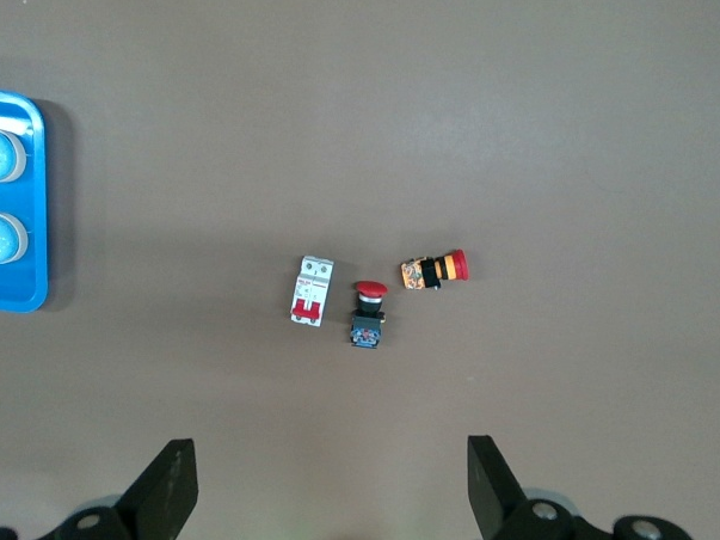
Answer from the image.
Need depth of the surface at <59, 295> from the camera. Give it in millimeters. Approximately 601 mm.
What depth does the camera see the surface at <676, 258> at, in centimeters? About 55.8 cm from the camera.
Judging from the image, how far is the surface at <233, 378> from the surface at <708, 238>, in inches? That's roughly 24.4 in.
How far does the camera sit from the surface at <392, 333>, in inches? 23.3 in, roughly.
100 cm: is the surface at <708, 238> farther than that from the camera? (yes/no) no
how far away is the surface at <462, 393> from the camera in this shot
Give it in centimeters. It's 60.4 cm away.
